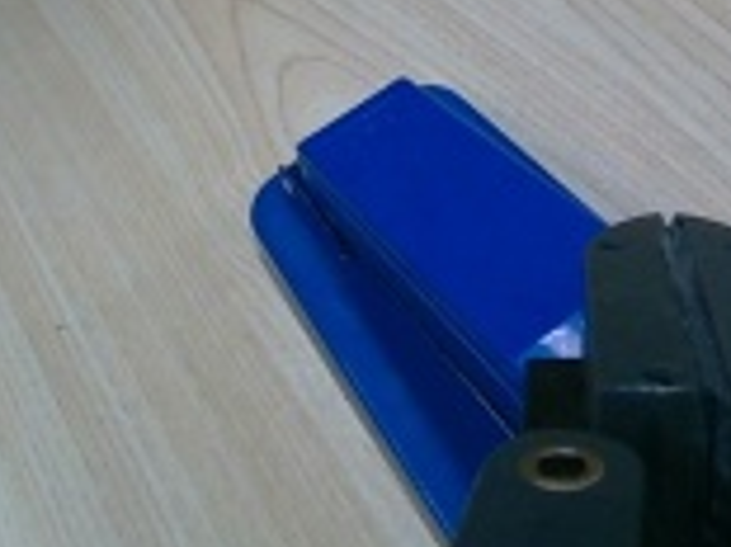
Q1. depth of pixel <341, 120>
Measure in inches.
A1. From the viewpoint of this photo, pixel <341, 120> is 8.0 in away.

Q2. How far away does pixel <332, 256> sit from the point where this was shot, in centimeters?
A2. Pixel <332, 256> lies at roughly 19.0 cm from the camera.

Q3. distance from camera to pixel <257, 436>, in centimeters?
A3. The range from the camera to pixel <257, 436> is 19.0 cm.

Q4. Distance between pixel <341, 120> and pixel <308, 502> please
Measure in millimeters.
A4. Straight-line distance, pixel <341, 120> to pixel <308, 502>: 72 mm.

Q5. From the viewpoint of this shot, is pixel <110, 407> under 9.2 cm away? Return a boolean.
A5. false

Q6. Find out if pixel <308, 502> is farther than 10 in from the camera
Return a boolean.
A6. false

